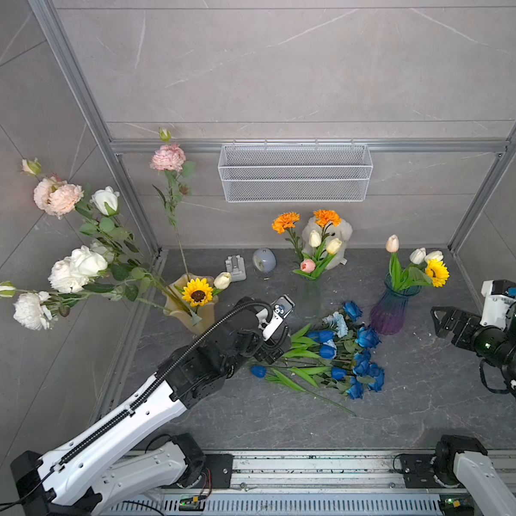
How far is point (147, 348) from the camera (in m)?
0.970
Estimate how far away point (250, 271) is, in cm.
115.7
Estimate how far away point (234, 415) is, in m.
0.841
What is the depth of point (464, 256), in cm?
125.2
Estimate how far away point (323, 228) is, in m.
0.863
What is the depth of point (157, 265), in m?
1.215
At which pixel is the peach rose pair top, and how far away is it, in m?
(55, 196), 0.625 m
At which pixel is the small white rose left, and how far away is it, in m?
(29, 309), 0.526 m
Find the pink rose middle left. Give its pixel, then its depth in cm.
(167, 157), 74.8 cm
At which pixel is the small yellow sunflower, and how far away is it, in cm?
(198, 293), 77.8 cm
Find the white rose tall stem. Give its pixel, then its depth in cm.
(105, 199), 70.1 cm
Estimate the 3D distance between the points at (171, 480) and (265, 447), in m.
0.245
